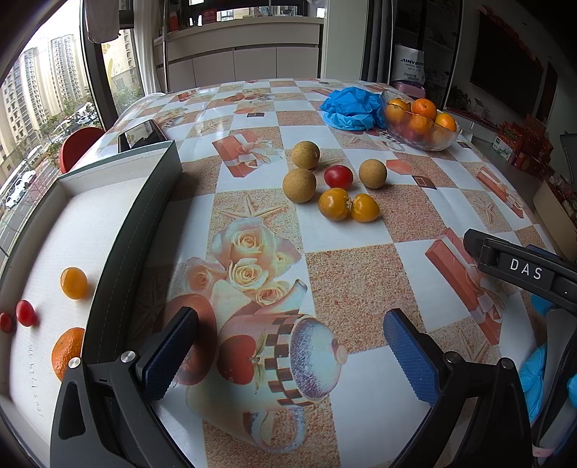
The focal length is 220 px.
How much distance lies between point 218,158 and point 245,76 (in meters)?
1.46

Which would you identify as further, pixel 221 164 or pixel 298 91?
pixel 298 91

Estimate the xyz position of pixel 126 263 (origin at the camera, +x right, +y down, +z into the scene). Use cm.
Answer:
(-9.9, 1.0, 10.7)

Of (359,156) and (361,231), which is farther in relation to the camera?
(359,156)

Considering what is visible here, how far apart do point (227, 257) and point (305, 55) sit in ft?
5.30

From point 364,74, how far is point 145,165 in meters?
1.57

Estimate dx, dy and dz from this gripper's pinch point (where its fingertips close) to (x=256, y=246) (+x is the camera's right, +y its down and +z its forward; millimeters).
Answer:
(-22, -35, 12)

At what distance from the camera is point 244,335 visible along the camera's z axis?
0.11 metres

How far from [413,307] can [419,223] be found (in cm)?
7.6

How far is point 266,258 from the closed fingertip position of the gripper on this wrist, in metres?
0.03

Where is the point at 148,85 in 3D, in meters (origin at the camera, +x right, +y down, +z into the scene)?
(-1.002, -1.126, 1.008)

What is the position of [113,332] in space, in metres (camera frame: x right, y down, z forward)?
(-0.098, 0.048, 0.086)

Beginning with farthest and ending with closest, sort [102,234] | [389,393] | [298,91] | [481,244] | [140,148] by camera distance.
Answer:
[298,91] > [140,148] > [102,234] > [481,244] > [389,393]

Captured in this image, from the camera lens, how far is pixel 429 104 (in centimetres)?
22.4

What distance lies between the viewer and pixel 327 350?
0.339 ft

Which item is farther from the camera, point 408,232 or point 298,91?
point 298,91

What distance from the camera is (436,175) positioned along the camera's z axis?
0.676ft

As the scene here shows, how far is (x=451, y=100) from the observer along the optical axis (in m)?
1.50

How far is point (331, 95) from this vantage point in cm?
30.4

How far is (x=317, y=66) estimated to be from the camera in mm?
1161

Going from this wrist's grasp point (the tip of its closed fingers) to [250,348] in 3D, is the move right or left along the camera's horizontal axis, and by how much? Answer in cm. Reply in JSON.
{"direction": "left", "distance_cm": 2.0}

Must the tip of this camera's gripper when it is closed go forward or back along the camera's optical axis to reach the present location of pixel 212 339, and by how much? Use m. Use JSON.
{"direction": "back", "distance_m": 0.025}

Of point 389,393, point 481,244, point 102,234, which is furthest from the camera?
point 102,234

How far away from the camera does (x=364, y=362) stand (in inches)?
3.87

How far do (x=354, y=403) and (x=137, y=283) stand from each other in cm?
14.6

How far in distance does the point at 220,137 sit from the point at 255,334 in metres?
0.23

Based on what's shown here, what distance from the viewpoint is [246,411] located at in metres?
0.08
